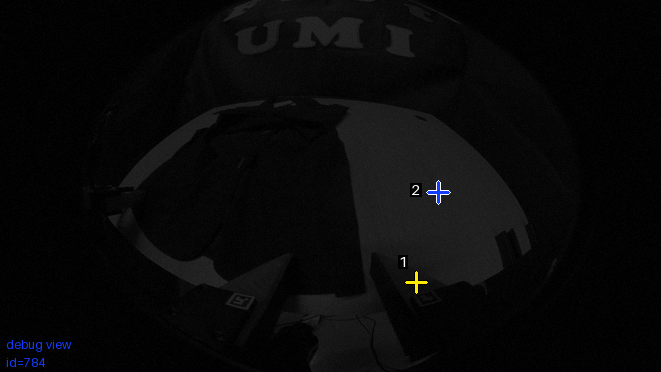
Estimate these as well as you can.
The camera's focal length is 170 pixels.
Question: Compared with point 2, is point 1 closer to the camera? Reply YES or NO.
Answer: YES

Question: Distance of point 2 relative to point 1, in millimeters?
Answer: about 202 mm

